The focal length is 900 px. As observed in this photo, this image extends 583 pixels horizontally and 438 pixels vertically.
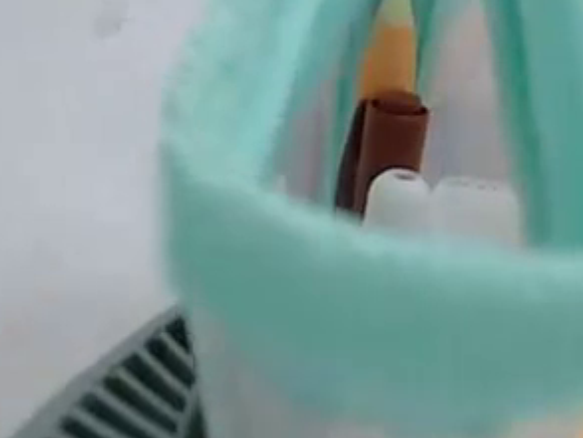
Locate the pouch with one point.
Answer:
(410, 263)

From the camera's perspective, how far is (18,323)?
27.7cm

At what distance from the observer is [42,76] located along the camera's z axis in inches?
13.47

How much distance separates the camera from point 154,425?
10.1 cm

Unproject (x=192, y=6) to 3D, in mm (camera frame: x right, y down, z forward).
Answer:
(-41, -87, 365)

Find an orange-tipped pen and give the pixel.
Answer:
[387,46]

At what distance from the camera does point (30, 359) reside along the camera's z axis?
0.269m

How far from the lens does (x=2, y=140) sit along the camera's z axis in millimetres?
322

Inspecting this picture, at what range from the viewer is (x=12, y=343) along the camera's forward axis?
272 mm

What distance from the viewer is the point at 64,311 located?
0.913ft

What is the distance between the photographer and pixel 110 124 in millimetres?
326
